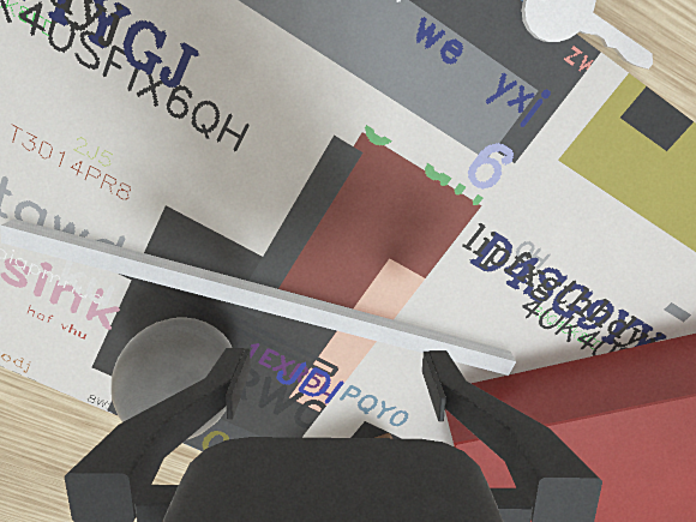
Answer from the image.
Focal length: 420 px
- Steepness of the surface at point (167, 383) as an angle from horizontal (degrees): 38 deg
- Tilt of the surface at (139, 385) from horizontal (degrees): 36 deg
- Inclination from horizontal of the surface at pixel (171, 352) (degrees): 64 deg
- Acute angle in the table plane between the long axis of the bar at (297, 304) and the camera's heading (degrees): 74 deg
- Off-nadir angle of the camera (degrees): 27 deg
